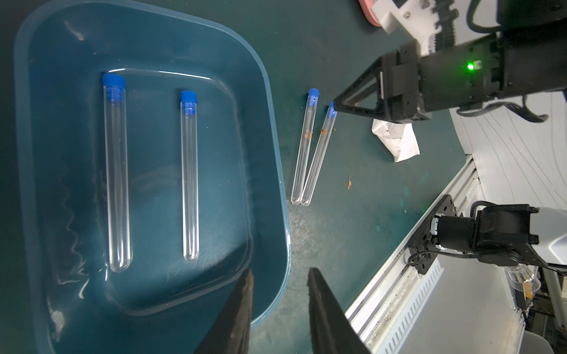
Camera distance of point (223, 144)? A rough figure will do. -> 23 centimetres
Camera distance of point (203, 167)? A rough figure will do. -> 21 centimetres
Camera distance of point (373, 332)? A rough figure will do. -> 31 centimetres
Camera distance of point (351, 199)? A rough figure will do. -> 32 centimetres
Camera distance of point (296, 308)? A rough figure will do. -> 25 centimetres
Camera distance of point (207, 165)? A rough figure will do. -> 22 centimetres
